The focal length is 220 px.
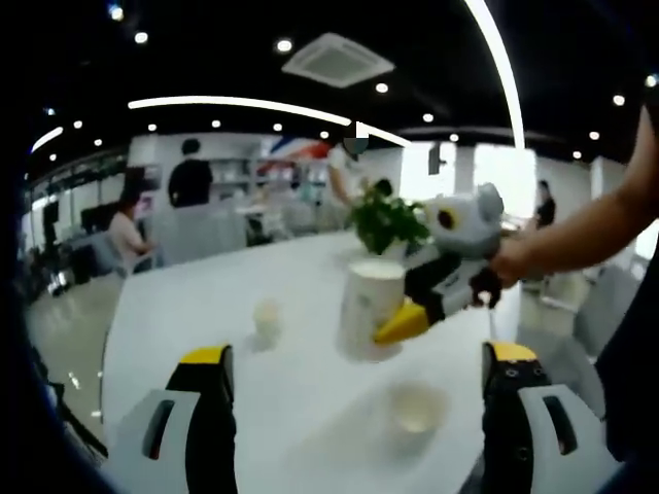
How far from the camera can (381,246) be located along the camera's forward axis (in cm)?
87.1

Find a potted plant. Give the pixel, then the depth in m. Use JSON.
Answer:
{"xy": [386, 221], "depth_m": 0.794}

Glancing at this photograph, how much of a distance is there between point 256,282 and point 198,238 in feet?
1.67

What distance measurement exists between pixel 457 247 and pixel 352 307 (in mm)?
129

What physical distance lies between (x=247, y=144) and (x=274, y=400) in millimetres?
5525

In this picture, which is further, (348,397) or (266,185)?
(266,185)

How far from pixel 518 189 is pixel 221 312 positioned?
5806mm

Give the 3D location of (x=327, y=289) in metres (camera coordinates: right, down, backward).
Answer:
(-0.077, 0.117, -0.702)

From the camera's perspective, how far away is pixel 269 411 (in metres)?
0.26

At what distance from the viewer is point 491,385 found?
6.8 centimetres

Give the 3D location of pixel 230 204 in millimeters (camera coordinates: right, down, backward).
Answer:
(-651, -265, -1028)

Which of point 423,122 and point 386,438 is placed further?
point 423,122

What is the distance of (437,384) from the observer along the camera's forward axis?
0.33 meters

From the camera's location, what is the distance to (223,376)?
7.6 cm

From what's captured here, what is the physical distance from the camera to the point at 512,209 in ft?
13.74

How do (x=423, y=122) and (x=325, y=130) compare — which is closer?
(x=423, y=122)

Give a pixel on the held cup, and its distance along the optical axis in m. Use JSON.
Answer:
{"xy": [417, 407], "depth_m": 0.196}

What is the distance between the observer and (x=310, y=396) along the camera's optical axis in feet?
1.01

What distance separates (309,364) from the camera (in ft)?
1.25
